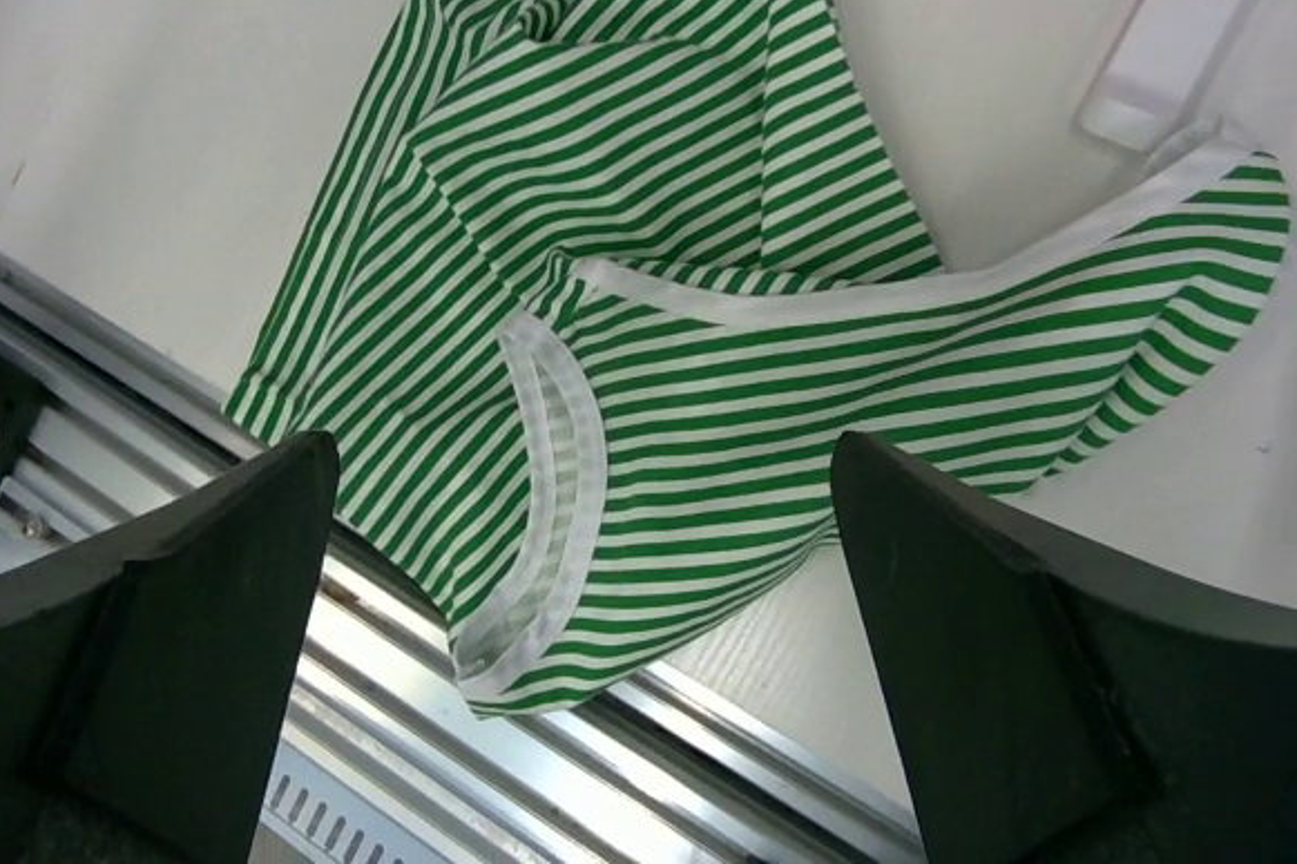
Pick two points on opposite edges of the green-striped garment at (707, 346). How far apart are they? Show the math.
Real span ≈ 28.8 cm
Endpoints: (493, 710), (856, 95)
Apparent span = √((856 − 493)² + (710 − 95)²) = 714 px
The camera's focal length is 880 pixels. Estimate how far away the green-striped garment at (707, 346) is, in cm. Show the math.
Depth = focal length × real span ÷ apparent span = 880 × 28.8 ÷ 714 = 35.5 cm
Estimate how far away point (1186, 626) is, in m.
0.068
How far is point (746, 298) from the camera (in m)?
0.335
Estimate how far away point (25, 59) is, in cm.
47.6
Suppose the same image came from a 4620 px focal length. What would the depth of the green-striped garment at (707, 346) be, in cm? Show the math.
Depth = focal length × real span ÷ apparent span = 4620 × 28.8 ÷ 714 = 186.4 cm
